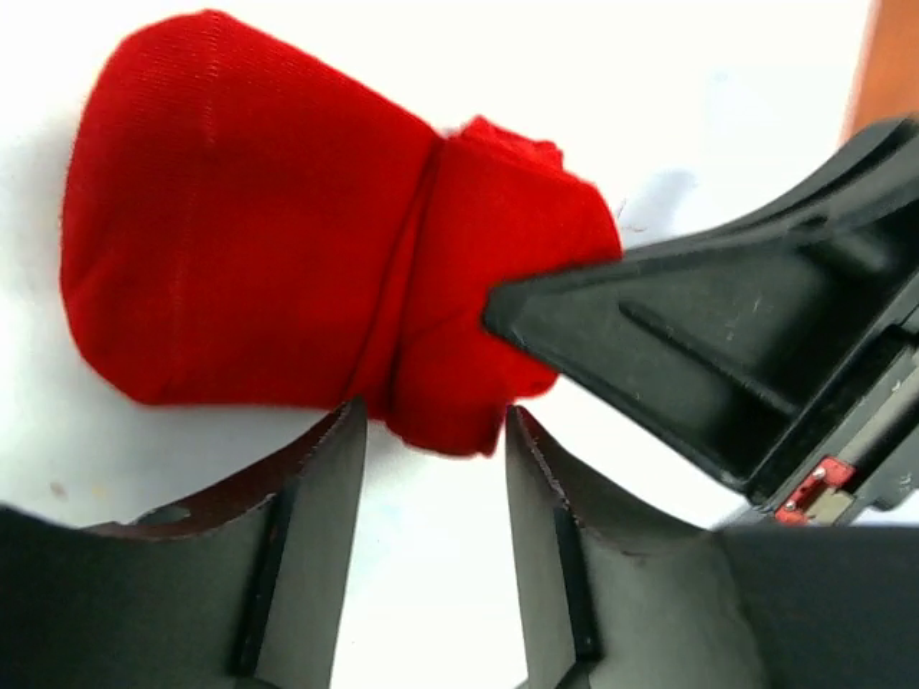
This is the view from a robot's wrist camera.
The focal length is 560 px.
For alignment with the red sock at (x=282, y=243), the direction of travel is left.
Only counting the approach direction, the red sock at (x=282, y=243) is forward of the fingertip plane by 0.6 in.
